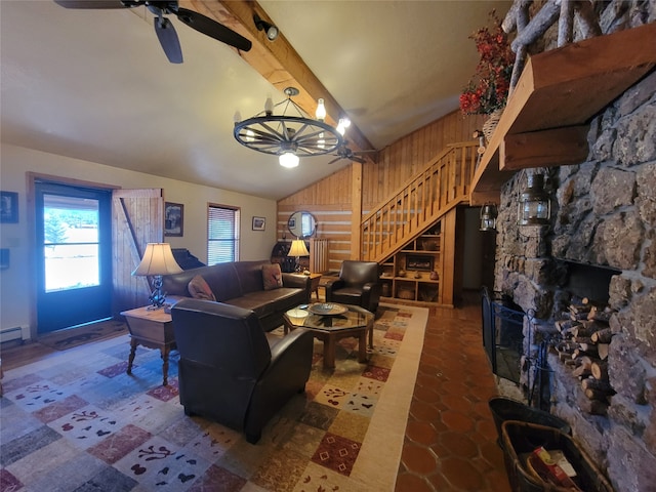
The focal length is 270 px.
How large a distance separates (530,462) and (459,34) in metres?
4.07

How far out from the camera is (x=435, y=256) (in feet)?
18.8

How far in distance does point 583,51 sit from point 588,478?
70.0 inches

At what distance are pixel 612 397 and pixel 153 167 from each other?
5490 millimetres

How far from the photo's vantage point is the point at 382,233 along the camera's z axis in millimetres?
6008

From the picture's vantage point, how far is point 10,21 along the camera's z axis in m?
2.01

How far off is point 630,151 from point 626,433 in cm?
111

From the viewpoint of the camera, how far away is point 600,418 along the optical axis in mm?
1259

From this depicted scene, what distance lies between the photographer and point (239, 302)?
362 centimetres

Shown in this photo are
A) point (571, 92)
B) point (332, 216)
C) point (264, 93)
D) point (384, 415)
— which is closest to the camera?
point (571, 92)

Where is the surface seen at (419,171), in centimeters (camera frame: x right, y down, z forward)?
(184, -149, 550)

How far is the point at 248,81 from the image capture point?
3188mm

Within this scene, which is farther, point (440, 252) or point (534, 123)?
point (440, 252)

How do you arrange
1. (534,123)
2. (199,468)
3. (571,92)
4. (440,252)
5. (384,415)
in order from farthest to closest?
(440,252), (384,415), (199,468), (534,123), (571,92)

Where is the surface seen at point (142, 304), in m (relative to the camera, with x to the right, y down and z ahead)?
(-2.71, 0.86, 4.00)

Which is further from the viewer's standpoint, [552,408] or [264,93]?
[264,93]

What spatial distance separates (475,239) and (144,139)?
698cm

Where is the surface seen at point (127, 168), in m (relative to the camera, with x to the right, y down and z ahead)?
(-3.08, -1.19, 4.20)

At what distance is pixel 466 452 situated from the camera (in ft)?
5.76

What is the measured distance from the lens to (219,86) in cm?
317

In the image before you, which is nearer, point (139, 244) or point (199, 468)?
point (199, 468)

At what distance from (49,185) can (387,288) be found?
18.7ft

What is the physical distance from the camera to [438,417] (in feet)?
6.85
